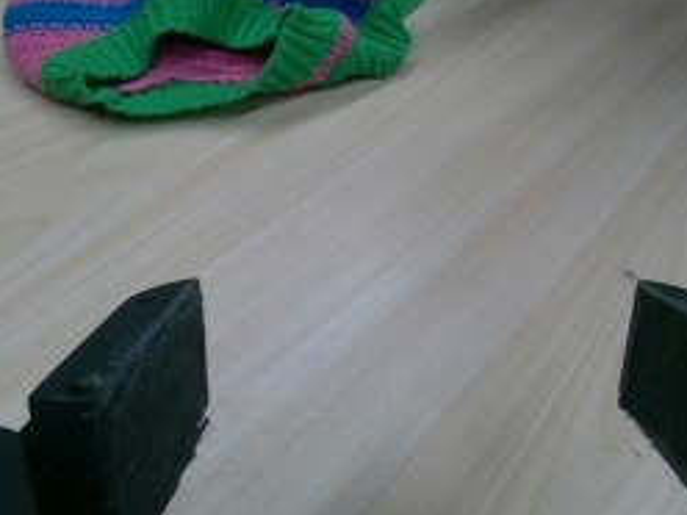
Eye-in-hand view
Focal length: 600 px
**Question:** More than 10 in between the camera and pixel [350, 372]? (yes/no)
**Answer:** No

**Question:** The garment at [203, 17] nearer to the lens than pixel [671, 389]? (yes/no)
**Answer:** No

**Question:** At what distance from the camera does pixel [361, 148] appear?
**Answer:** 0.224 m

